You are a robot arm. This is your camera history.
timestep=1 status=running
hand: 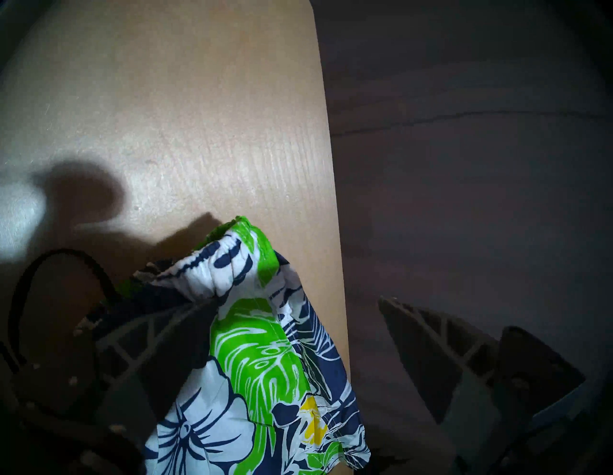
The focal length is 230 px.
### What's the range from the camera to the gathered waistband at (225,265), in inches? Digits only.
4.6

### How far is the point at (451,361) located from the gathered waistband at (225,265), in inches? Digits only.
4.0

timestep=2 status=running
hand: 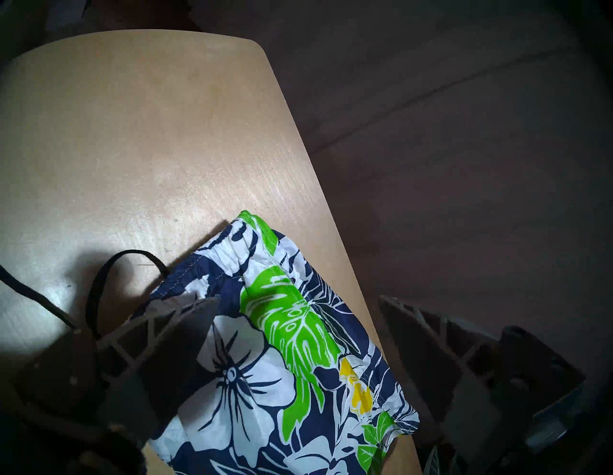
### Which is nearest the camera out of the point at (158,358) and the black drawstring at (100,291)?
point at (158,358)

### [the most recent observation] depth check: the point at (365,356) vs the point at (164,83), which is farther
point at (365,356)

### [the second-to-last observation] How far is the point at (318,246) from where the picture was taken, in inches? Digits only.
10.6

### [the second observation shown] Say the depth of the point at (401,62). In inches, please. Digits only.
23.5

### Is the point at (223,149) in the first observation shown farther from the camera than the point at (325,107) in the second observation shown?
no

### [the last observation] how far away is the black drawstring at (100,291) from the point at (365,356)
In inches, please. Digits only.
11.2

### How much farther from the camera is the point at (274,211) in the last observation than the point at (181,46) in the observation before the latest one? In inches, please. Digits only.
5.4

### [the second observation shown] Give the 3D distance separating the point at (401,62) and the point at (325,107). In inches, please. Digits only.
11.1

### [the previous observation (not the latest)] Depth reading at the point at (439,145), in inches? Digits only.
24.0

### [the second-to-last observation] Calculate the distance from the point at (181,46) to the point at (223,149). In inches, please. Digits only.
3.0

